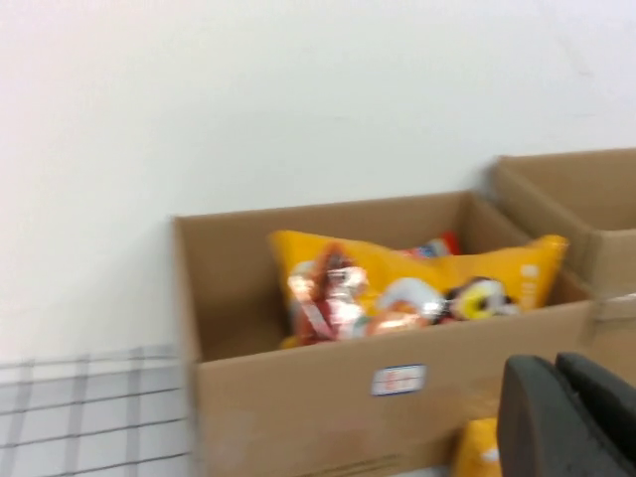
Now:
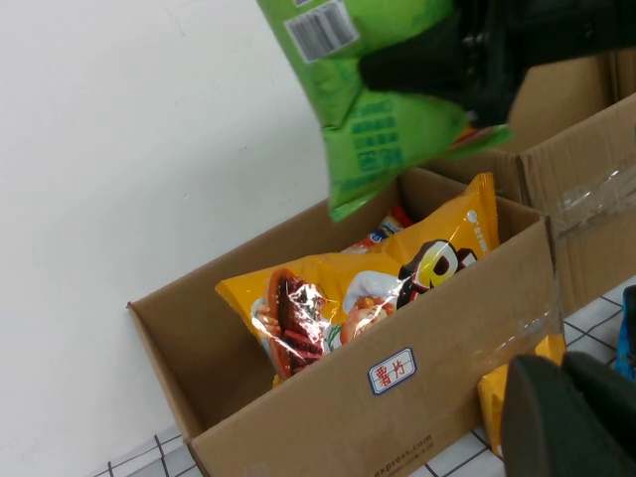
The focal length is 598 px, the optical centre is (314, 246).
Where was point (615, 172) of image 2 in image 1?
out of view
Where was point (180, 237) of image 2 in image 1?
[245, 174]
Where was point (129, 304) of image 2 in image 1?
[175, 216]
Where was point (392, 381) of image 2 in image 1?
[394, 389]
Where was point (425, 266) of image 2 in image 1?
[468, 298]
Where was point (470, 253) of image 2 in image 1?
[515, 303]
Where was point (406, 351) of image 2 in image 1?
[420, 367]
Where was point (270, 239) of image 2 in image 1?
[324, 213]
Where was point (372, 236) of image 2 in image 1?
[423, 249]
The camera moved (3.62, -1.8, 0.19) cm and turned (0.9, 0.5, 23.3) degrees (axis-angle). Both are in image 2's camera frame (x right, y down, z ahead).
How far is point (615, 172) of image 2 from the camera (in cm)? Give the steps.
Same point in image 1: out of view, so can't triangulate
Depth ≈ 52.6 cm
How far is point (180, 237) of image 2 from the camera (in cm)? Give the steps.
Same point in image 1: (245, 174)
Lens distortion: small
Corrected for the turn = (245, 174) rotated by (-0.9, -0.5, -23.3) degrees = (219, 217)
Disparity in x = 219 - 180 = 39 px
Pixels from centre = 219 - 314 = -95 px
Depth = (focal length × move right - pixels from centre × move ahead) / disparity = (598 × 3.62 - (-95) × 0.19) / 39 = (2164.76 - (-18.05)) / 39 = 2182.81 / 39 = 56.0 cm
